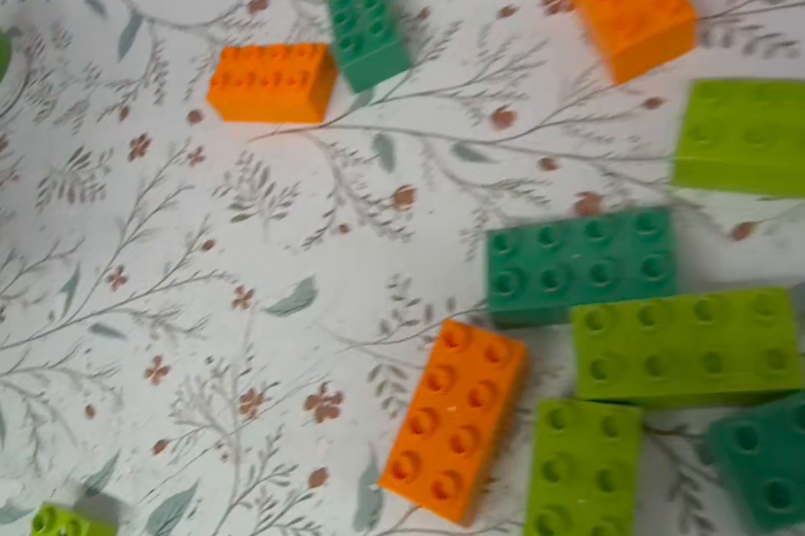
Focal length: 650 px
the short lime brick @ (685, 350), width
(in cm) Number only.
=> 3.3
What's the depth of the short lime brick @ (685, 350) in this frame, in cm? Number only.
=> 20.7
